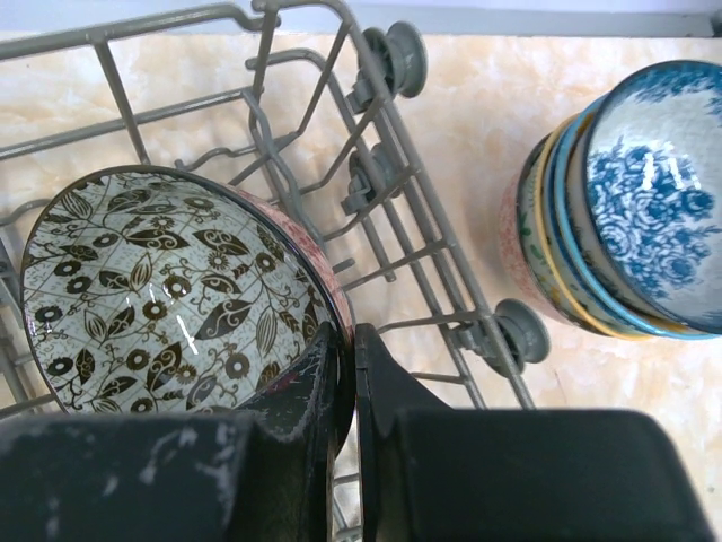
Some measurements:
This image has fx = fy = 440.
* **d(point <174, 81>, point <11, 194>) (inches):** 3.7
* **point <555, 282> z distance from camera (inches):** 8.1
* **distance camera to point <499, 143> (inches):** 11.5
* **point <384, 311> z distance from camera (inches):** 9.6
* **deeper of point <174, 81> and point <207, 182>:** point <174, 81>
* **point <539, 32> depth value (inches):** 13.0
